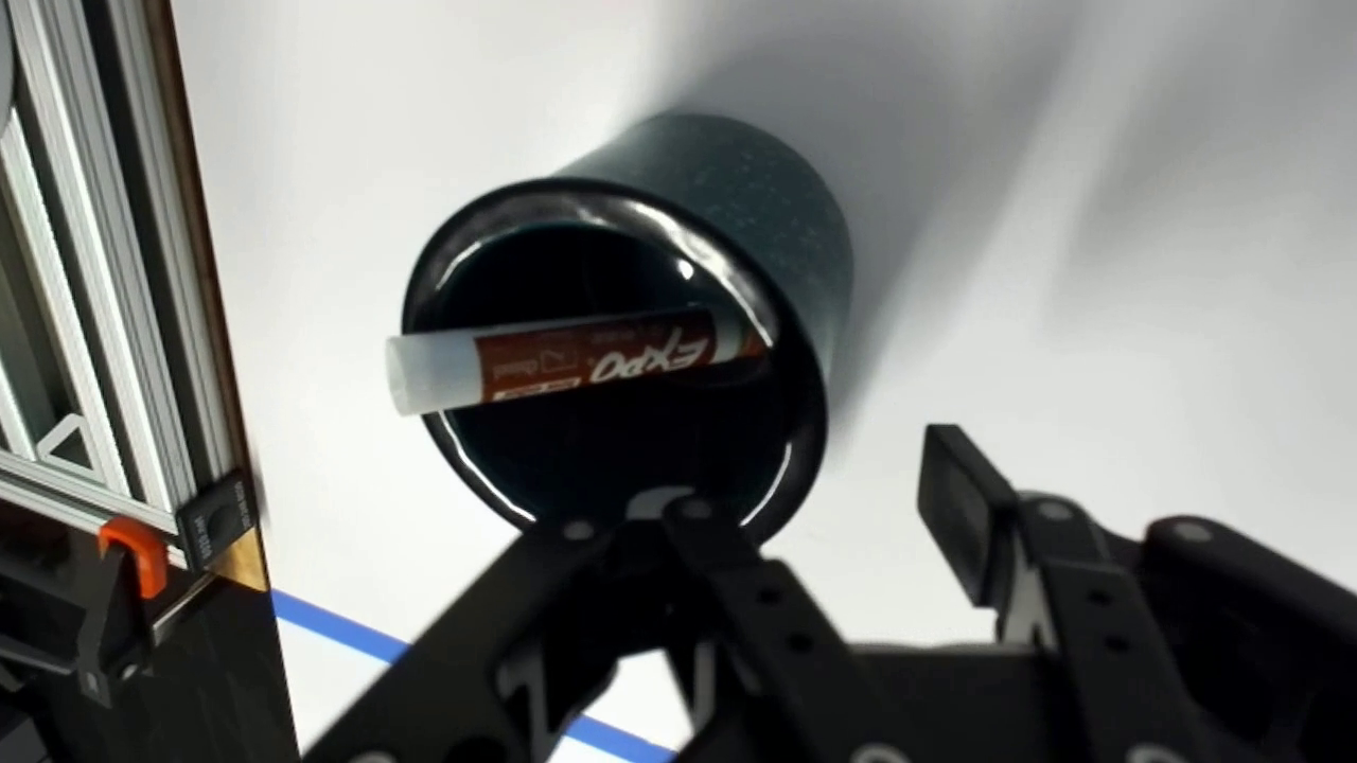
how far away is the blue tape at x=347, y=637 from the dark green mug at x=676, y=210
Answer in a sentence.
The dark green mug at x=676, y=210 and the blue tape at x=347, y=637 are 37.5 centimeters apart.
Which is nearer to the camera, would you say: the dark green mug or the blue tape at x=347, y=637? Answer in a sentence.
When the dark green mug and the blue tape at x=347, y=637 are compared by distance to the camera, the closer is the dark green mug.
